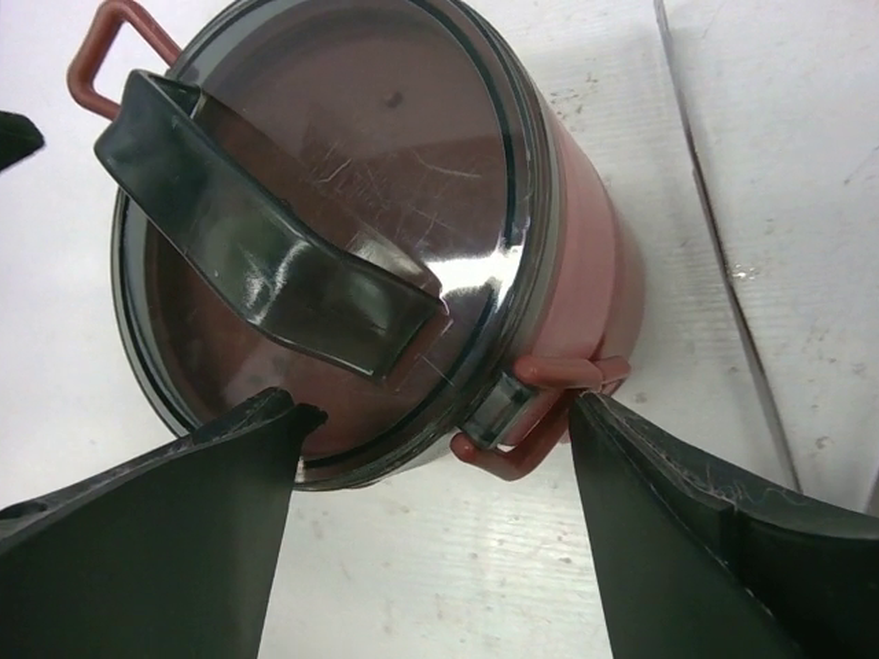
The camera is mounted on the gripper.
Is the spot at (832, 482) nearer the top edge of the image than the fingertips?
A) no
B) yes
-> A
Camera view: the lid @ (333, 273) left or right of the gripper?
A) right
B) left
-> B
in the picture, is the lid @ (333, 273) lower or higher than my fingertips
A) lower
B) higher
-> B
